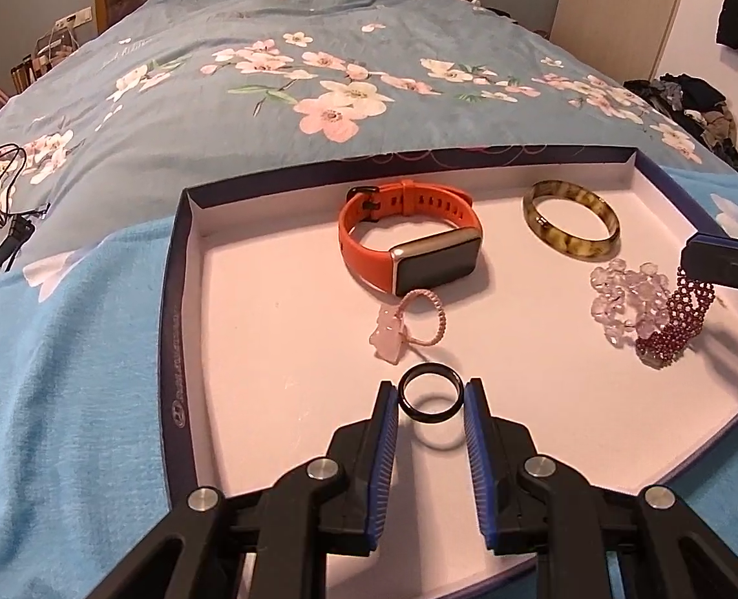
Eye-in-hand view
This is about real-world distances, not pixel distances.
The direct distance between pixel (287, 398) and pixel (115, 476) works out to 8 cm.
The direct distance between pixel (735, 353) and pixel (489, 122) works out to 39 cm.
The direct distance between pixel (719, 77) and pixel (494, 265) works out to 182 cm.
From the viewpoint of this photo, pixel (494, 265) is 19 cm away.
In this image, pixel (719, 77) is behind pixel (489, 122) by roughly 53 cm.
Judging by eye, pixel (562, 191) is 22 cm from the camera.
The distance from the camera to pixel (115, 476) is 12 cm.
